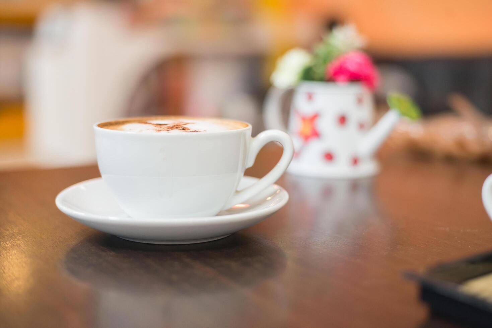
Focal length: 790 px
The physical width of the blurred white pitcher seen at (330, 128) comes out to 116 millimetres.
At full length, the coffee cup handle seen at (272, 173) measures close to 63 millimetres.
Of the coffee cup handle seen at (272, 173) and the blurred white pitcher seen at (330, 128), the more distant from the viewpoint is the blurred white pitcher.
